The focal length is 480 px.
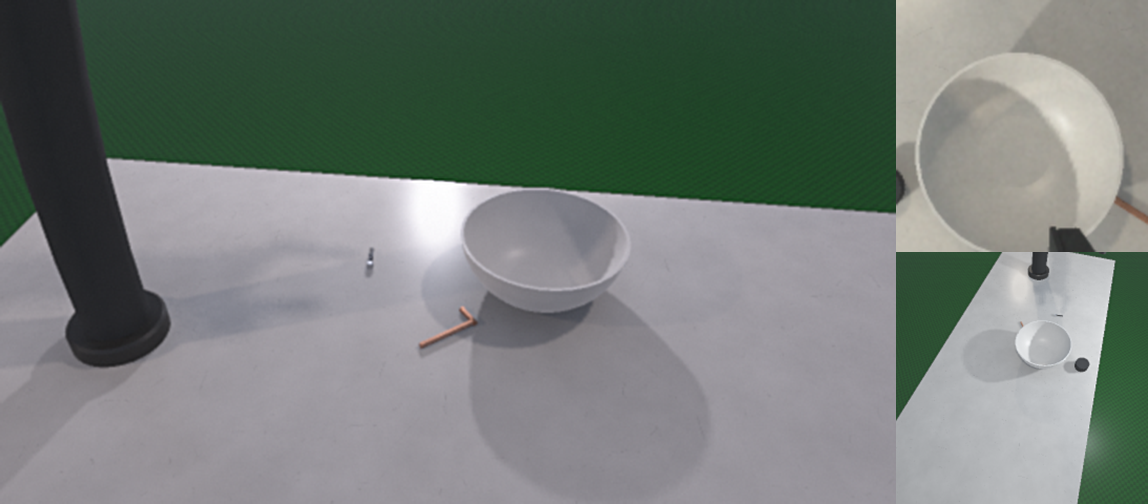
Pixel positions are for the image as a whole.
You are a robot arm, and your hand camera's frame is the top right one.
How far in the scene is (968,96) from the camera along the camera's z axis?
1.432ft

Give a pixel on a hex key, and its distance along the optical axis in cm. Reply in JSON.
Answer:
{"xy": [1141, 215], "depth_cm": 46.3}

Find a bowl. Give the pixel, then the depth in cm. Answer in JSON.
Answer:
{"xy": [1019, 154], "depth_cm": 46.1}

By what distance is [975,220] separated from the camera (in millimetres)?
430

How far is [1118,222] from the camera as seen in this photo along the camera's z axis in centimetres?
46.8

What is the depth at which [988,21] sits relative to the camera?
46.5 cm
